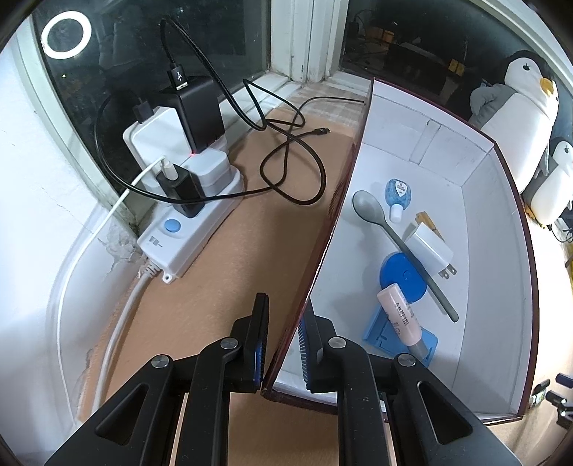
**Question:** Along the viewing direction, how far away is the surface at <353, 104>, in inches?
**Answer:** 14.4

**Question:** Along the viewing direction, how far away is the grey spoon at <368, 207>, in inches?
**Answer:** 9.1

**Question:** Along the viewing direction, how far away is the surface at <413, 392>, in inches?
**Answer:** 2.0

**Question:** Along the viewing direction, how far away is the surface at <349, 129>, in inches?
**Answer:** 12.5

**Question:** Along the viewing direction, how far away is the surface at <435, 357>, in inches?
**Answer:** 6.3

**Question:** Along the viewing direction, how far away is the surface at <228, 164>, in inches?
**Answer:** 7.9

